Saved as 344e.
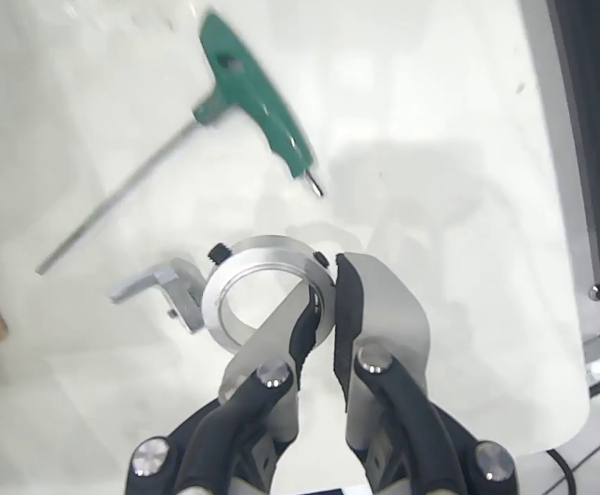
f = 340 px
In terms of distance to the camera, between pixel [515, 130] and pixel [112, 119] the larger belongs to pixel [112, 119].
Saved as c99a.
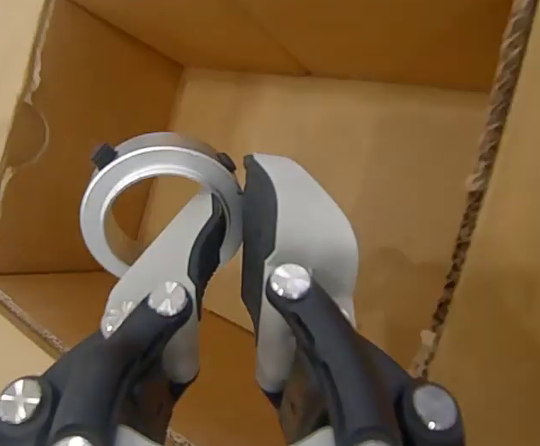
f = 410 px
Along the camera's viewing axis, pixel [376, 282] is 30.2 centimeters out.
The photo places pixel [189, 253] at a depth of 10.3 centimeters.
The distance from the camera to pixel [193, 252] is 10.4 centimeters.
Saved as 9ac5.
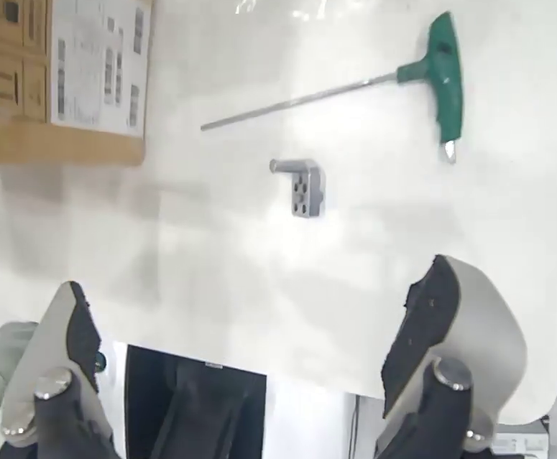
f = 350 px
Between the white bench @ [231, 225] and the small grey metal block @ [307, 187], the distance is 7.8 centimeters.
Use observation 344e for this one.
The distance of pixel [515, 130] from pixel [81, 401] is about 32.7 centimeters.
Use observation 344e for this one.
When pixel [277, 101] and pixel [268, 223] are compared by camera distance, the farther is pixel [268, 223].
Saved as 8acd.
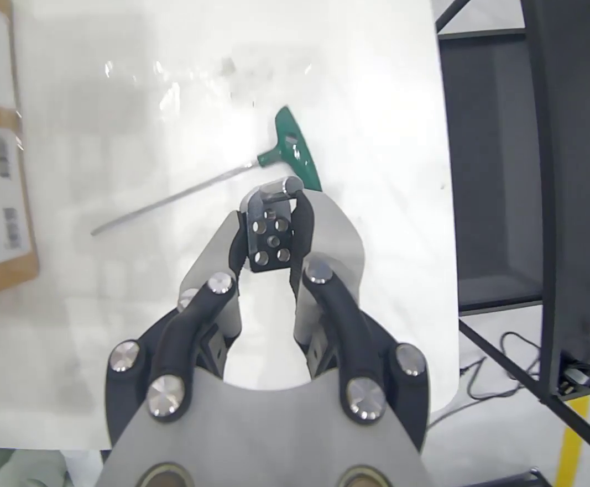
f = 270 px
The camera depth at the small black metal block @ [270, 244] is 12.3 centimeters.
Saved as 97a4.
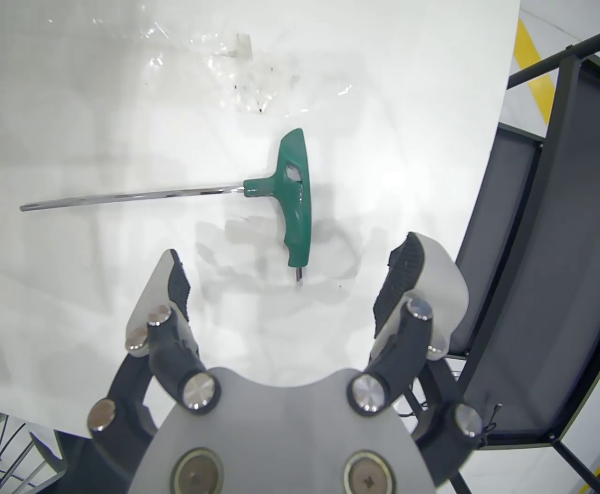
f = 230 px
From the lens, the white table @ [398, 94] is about 12.1 centimeters away.
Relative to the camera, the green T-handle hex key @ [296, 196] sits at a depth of 12.2 centimeters.
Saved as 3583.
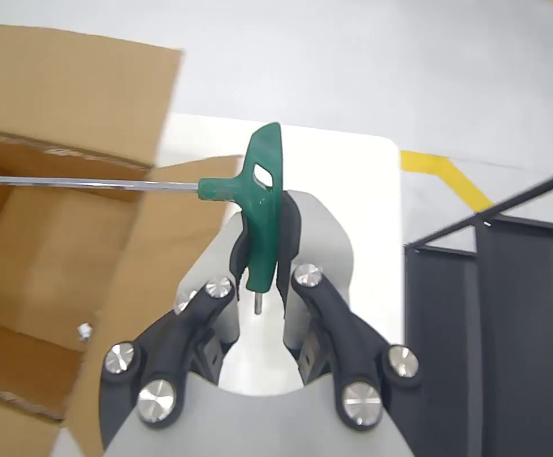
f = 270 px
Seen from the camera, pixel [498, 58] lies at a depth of 140.4 centimeters.
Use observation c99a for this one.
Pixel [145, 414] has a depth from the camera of 7.7 centimeters.
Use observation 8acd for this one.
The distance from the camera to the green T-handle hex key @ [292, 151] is 18.3 centimeters.
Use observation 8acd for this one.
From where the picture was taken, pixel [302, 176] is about 19.0 centimeters away.
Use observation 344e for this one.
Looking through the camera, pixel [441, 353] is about 17.7 centimeters away.
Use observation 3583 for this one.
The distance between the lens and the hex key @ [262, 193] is 12.3 centimeters.
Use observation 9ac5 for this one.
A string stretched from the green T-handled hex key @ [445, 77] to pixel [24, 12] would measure 24.3 centimeters.
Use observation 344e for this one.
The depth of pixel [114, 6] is 16.9 centimeters.
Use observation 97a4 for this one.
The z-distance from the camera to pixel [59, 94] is 11.8 centimeters.
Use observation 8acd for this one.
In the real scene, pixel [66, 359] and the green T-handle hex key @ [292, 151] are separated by 27.7 centimeters, point to point.
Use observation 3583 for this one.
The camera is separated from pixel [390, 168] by 45.9 centimeters.
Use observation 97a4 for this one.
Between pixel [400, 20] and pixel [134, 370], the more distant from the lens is pixel [400, 20].
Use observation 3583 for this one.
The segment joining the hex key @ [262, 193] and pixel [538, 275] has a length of 82.3 centimeters.
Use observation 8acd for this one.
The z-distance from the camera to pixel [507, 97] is 65.9 centimeters.
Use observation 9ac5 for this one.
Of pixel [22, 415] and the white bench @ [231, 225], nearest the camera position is pixel [22, 415].
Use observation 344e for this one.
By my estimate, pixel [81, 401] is 24.8 centimeters from the camera.
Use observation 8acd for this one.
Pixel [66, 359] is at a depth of 22.8 centimeters.
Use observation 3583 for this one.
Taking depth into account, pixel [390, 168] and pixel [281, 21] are 139.2 centimeters apart.
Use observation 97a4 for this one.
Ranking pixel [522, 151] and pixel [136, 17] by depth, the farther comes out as pixel [522, 151].
